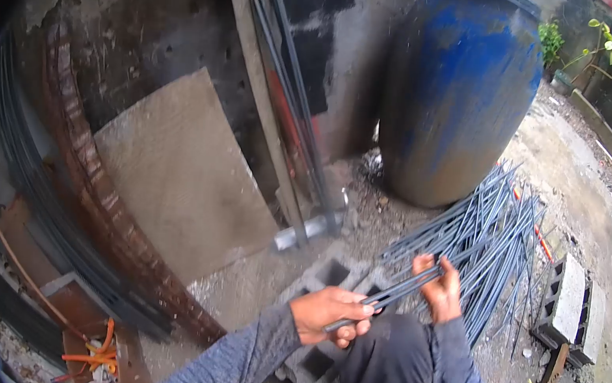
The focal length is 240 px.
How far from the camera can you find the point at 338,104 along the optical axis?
2.621ft

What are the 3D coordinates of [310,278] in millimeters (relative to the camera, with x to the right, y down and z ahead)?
(8, 222, 596)

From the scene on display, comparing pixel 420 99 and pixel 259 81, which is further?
pixel 420 99

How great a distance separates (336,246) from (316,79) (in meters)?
0.500

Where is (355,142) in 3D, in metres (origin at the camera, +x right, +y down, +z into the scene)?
(0.214, -0.217, 1.029)

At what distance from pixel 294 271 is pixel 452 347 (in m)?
0.562

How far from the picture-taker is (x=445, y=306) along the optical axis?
1.168ft

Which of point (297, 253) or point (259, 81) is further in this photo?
point (297, 253)

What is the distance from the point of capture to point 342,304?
29.5 cm

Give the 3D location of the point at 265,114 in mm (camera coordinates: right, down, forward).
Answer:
(-87, -161, 488)

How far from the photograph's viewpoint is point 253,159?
76.6cm

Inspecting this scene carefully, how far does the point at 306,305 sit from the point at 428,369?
0.253 m

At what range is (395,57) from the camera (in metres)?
0.571

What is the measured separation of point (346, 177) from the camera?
101.0cm

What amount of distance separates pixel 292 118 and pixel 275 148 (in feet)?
0.377

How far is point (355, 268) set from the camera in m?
0.593

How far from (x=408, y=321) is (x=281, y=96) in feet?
1.858

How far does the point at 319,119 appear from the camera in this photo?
82.6 cm

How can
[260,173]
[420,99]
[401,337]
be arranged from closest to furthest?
[401,337]
[420,99]
[260,173]

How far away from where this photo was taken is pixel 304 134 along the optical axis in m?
0.645

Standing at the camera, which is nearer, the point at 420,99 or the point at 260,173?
the point at 420,99

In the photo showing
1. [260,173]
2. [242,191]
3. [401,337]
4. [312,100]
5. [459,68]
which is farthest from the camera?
[260,173]

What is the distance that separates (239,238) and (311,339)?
515mm
